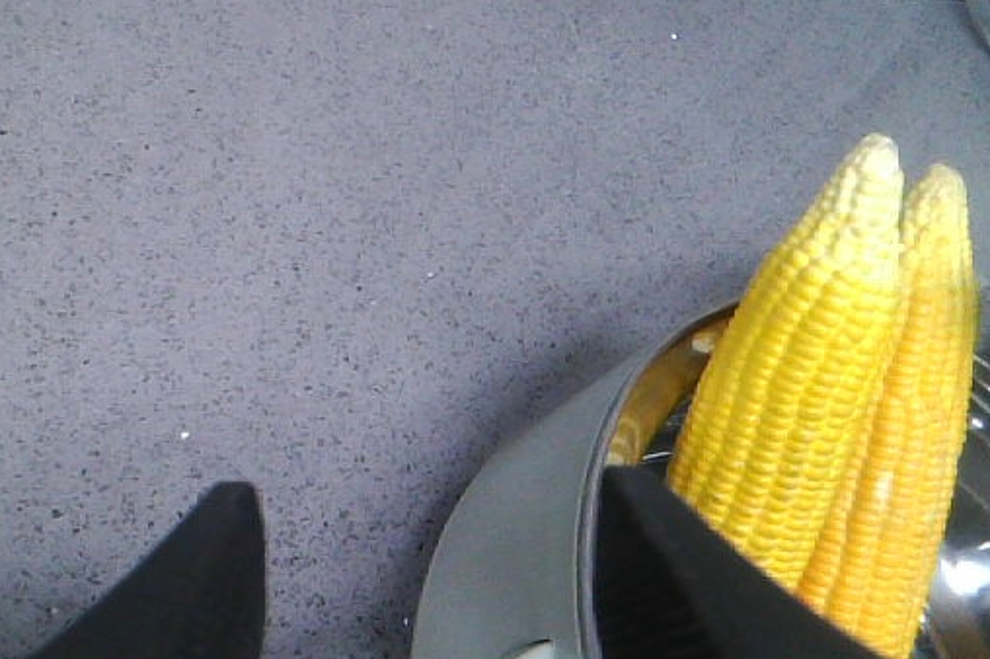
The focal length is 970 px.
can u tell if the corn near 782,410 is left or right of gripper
right
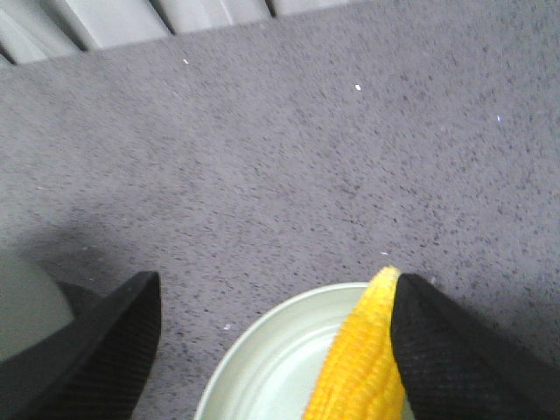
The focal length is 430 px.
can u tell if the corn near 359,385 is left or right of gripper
right
